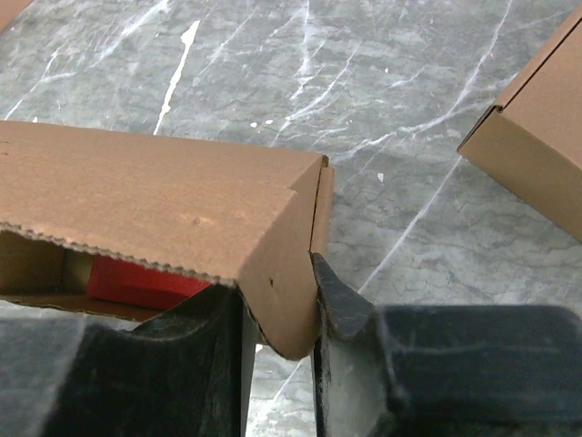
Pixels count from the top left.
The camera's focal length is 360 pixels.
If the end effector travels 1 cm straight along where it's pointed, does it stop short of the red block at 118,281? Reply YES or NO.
YES

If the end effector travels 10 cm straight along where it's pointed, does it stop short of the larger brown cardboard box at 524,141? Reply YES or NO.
NO

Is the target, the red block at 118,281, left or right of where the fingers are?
left

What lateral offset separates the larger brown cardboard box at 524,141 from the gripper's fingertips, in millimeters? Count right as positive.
112

